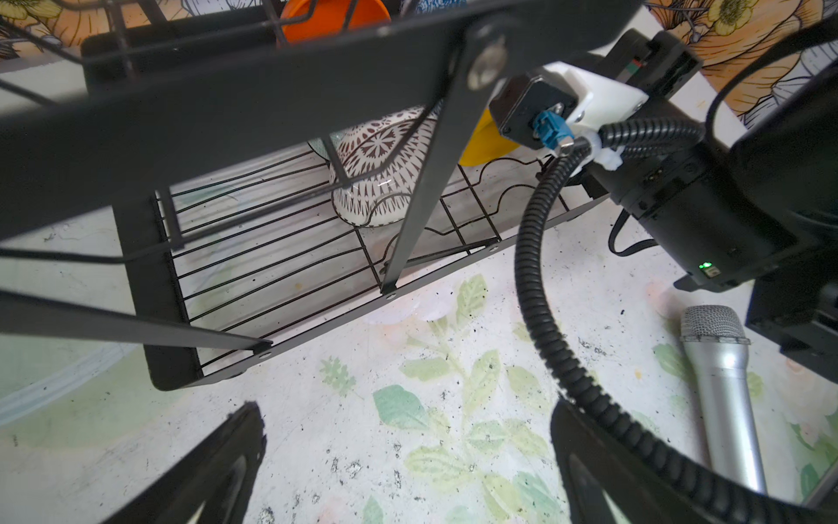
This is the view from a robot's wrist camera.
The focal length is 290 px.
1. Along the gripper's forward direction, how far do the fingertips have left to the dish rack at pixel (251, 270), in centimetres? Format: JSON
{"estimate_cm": 17.5}
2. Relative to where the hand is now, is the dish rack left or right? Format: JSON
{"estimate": "left"}
